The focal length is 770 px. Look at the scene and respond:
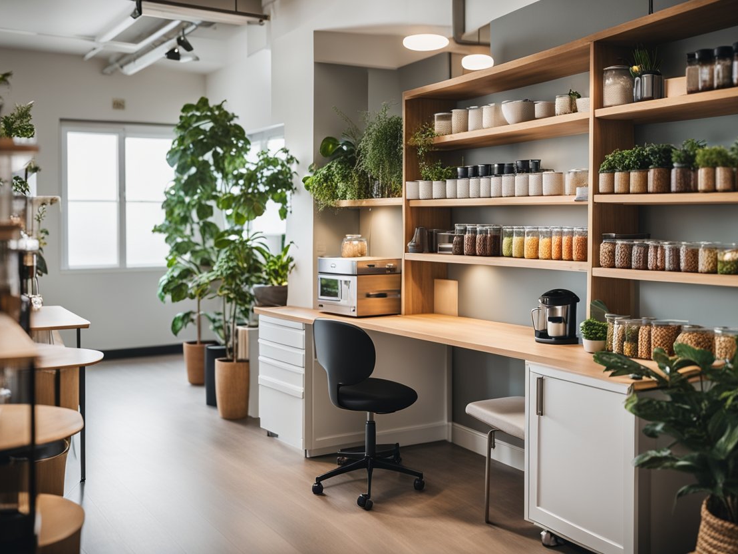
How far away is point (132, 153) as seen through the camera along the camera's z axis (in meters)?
8.35

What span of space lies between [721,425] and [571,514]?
0.92 m

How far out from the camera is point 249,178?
5668 millimetres

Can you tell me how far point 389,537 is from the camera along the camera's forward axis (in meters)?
3.55

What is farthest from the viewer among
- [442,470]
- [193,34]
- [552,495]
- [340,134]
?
[193,34]

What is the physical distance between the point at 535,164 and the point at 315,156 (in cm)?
184

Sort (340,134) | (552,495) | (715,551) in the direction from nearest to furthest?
(715,551) → (552,495) → (340,134)

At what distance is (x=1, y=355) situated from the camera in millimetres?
2177

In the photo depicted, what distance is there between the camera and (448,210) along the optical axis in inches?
195

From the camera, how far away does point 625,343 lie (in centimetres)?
334

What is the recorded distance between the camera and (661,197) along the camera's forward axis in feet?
10.6

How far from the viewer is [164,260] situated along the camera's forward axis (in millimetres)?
8546

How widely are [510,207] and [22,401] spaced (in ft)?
9.37

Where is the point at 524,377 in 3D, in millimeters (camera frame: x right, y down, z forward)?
(912, 589, 4539)

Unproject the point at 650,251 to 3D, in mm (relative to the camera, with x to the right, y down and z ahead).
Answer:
(1212, -110, 3323)

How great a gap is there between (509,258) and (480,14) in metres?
1.49

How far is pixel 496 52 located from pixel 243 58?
375 cm

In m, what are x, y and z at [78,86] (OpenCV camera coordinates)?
(-2.98, -1.95, 7.91)

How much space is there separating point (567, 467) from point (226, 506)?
5.77ft

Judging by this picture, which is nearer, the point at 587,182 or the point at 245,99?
the point at 587,182

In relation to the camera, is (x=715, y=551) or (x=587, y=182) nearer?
(x=715, y=551)

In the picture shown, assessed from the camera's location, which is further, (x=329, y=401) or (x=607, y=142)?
(x=329, y=401)

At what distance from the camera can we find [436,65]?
5.17 metres
